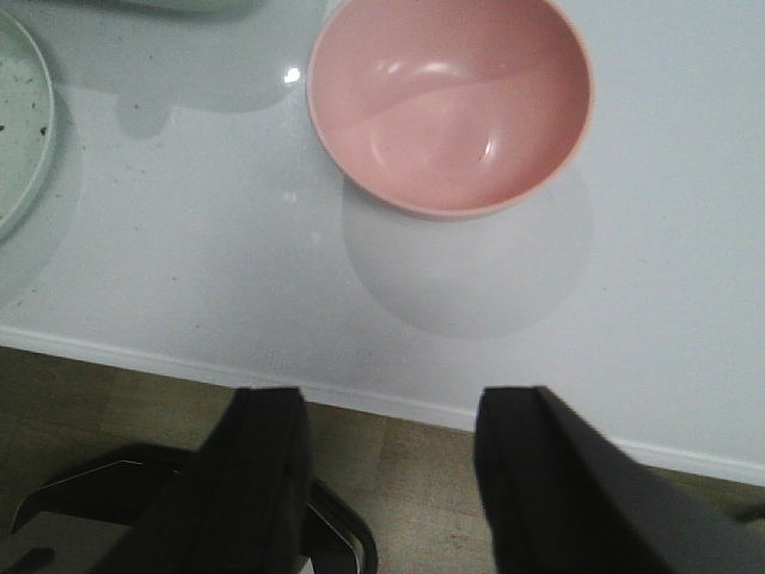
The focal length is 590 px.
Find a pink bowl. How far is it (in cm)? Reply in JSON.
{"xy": [450, 104], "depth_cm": 32.8}
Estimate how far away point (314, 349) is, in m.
0.303
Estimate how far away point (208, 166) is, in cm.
33.0
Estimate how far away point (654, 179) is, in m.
0.327
